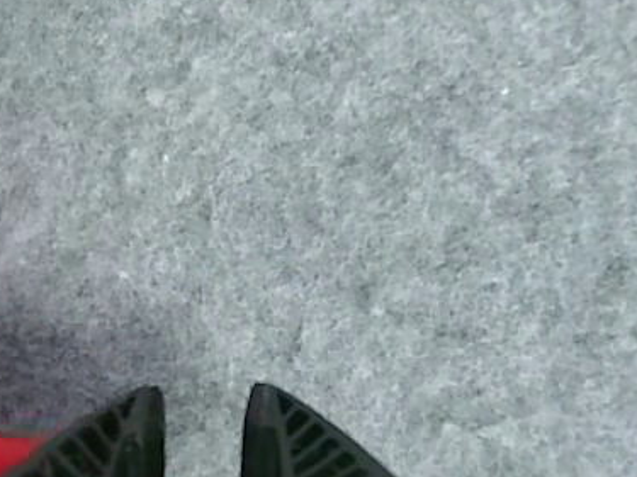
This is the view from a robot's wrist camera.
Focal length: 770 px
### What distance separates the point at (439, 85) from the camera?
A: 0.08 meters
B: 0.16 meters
B

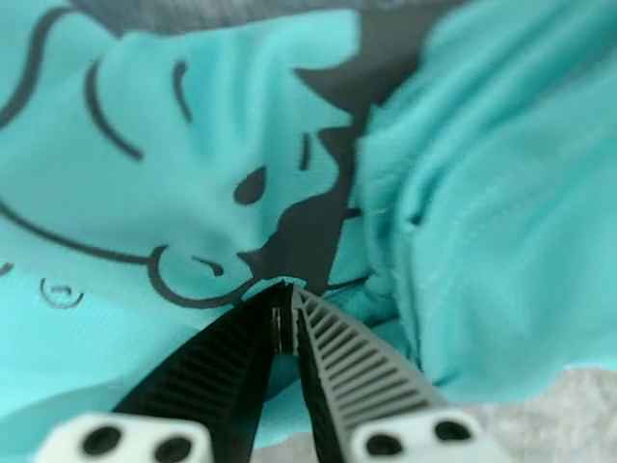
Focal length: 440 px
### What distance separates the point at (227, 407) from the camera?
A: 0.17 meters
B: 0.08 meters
B

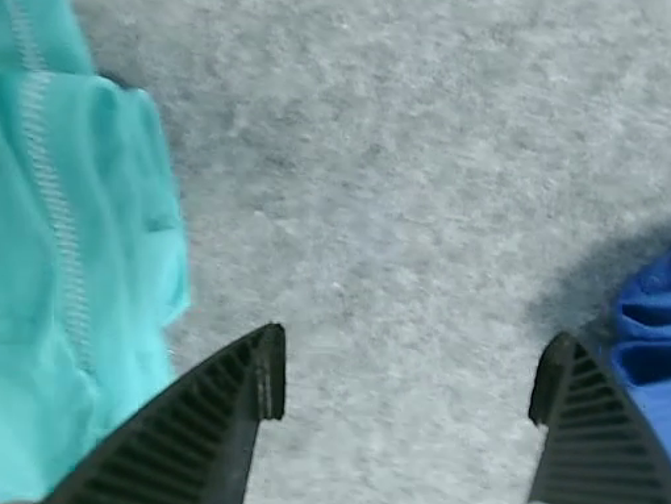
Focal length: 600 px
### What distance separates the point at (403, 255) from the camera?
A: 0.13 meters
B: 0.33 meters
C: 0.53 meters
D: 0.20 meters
D

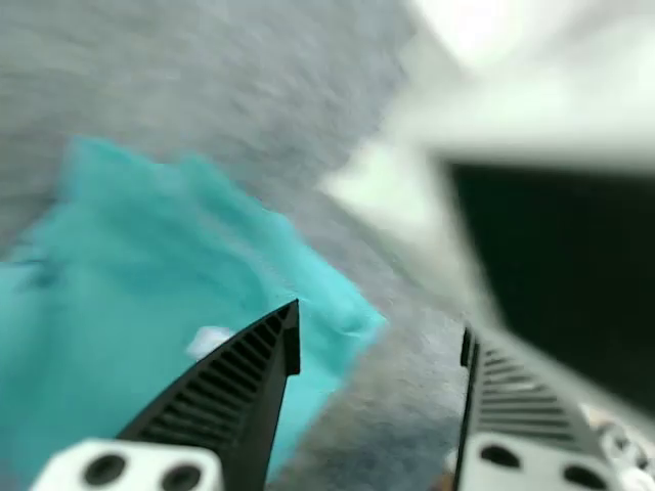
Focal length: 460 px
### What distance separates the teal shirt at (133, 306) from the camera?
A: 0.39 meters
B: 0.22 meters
B

